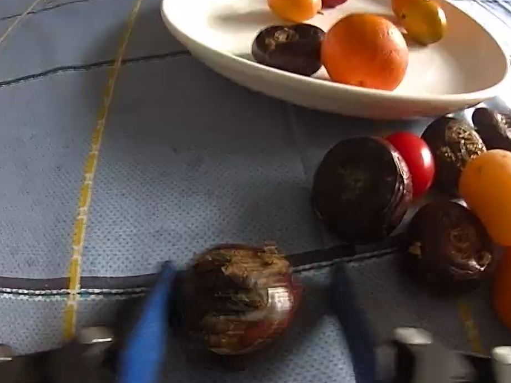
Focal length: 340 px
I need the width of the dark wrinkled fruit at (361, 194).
Edge to edge, the dark wrinkled fruit at (361, 194) spans 39 mm.
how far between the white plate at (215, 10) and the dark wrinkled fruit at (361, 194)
In the real scene, the white plate at (215, 10) and the dark wrinkled fruit at (361, 194) are separated by 200 mm, point to point.
